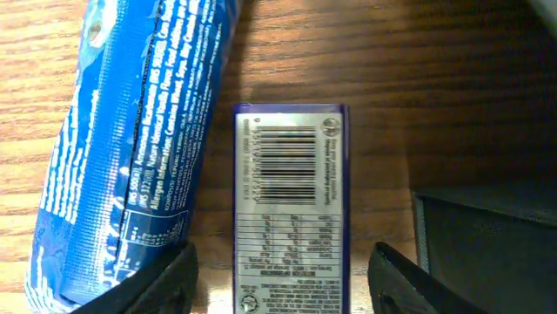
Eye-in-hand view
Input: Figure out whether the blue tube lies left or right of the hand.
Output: left
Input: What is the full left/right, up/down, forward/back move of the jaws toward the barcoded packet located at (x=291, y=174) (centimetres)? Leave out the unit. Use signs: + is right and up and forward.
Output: 0.4, 2.7, 0.8
